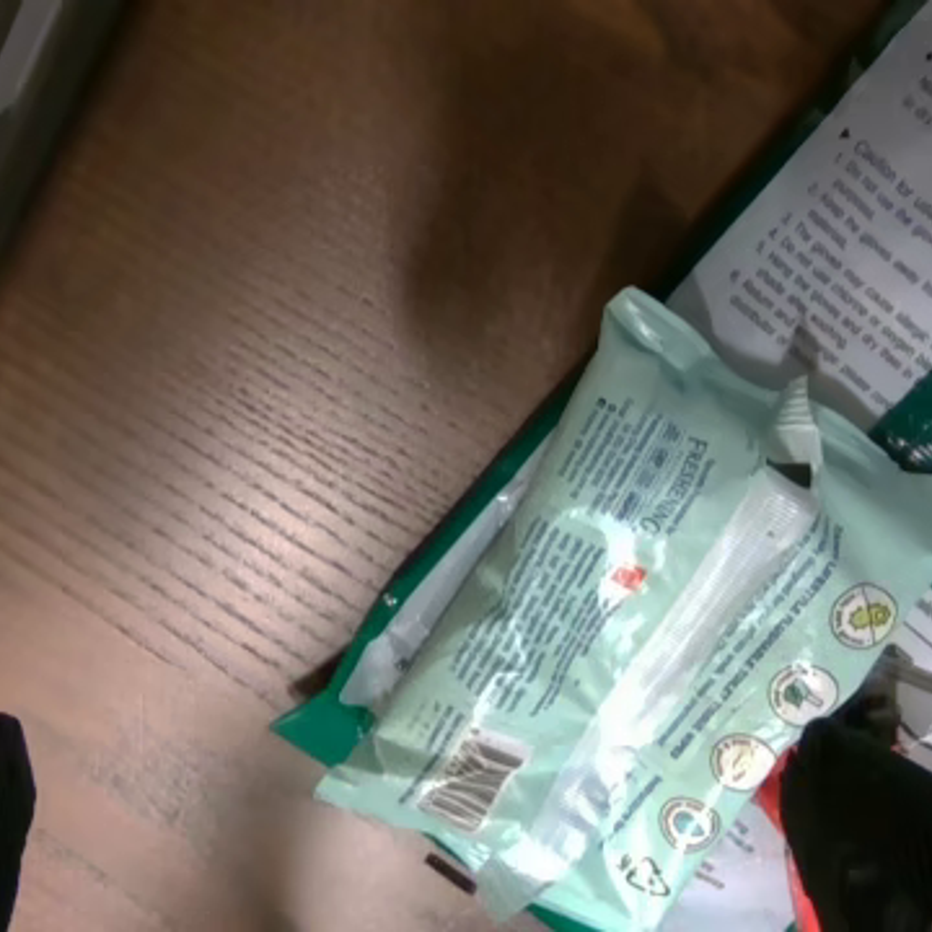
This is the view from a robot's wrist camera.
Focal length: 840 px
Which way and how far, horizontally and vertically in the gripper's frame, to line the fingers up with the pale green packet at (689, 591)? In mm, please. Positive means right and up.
[57, -21]
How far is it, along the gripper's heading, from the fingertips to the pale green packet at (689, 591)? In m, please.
0.065
